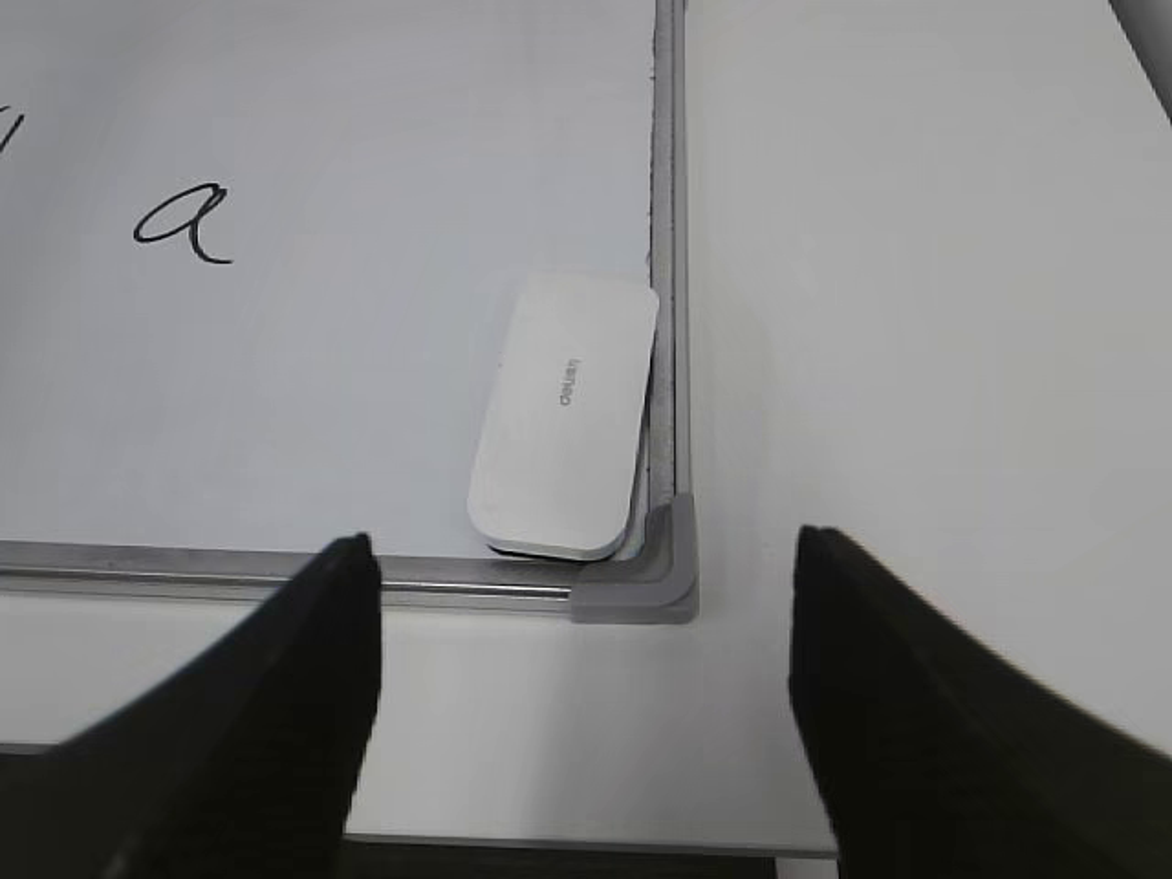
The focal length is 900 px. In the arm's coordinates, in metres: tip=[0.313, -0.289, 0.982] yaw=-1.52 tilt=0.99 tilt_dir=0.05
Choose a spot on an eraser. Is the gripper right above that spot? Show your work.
Eraser: at (563, 414)
Where the gripper would land: (580, 822)
Gap right in the image ≈ -0.004 m
Gap up in the image ≈ 0.148 m
Image right, in the arm's axes = (cos(yaw), sin(yaw)) = (cos(-1.52), sin(-1.52)) = (0.051, -0.999)
Image up, in the arm's axes = (-sin(yaw), cos(yaw)) = (0.999, 0.051)
Move = gap right * image right + gap up * image up = -0.004 * (0.051, -0.999) + 0.148 * (0.999, 0.051) = (0.148, 0.012) m
Target = tip + move = (0.313, -0.289) + (0.148, 0.012) = (0.461, -0.277) m
Distance to move = sqrt(0.148^2 + 0.012^2) = 0.148 m
Lined up (within 0.02 m)? 0.148 >= 0.02, so no
